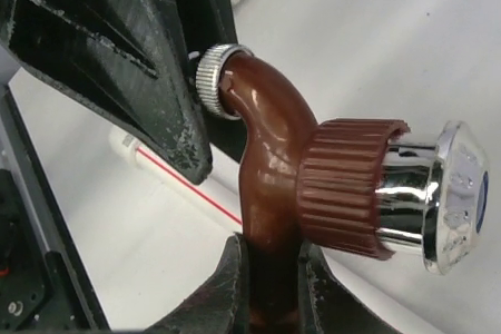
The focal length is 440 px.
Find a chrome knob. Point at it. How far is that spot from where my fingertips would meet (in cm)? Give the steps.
Where the fingertips would meet: at (280, 250), depth ≈ 14.9 cm
Chrome knob: at (431, 192), depth ≈ 9.8 cm
Ahead = object depth - fingertip depth = 9.8 - 14.9 = -5.1 cm
Right of the fingertips ≈ 3.5 cm
Down from the fingertips ≈ -2.0 cm
Straight-line distance = sqrt(ahead^2 + right^2 + down^2) = sqrt((-5.1)^2 + 3.5^2 + (-2.0)^2) = 6.5 cm
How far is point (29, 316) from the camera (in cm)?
39.6
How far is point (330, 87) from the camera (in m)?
0.332
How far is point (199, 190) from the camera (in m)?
0.337
